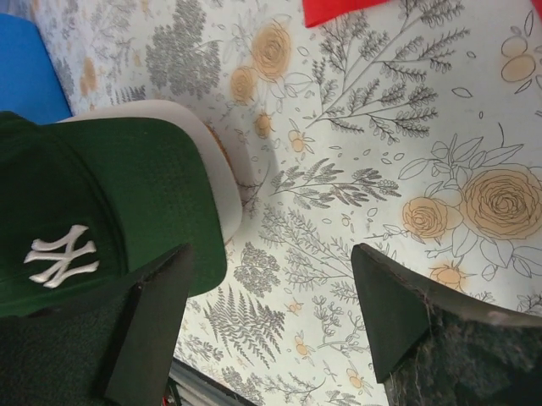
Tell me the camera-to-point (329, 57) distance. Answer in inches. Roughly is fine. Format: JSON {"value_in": 8}
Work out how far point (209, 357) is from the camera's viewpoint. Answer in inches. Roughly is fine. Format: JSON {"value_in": 18}
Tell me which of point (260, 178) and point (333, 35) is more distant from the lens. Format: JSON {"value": "point (260, 178)"}
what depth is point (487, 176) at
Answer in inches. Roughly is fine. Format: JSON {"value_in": 7}
